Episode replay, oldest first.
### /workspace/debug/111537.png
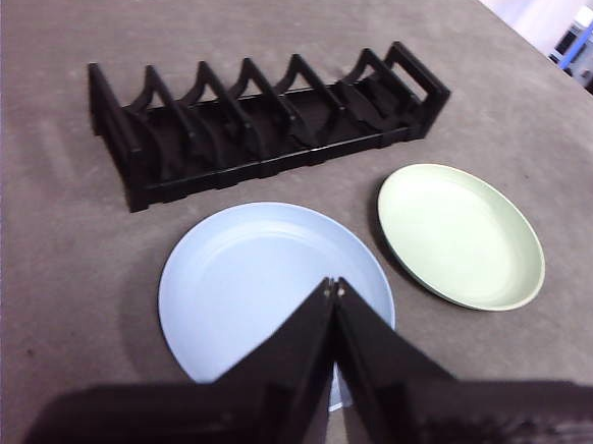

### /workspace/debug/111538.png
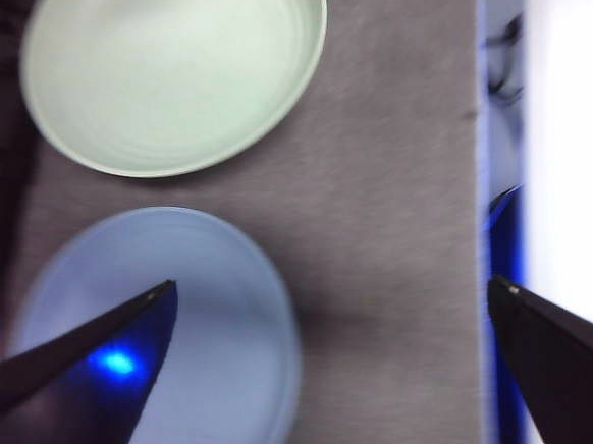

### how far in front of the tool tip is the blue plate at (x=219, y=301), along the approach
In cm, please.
15.8

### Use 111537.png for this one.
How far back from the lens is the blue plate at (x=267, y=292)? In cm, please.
41.5

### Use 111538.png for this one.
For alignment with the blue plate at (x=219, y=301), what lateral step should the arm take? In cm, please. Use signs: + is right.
-7.8

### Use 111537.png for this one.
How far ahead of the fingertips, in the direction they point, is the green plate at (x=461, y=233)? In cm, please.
37.8

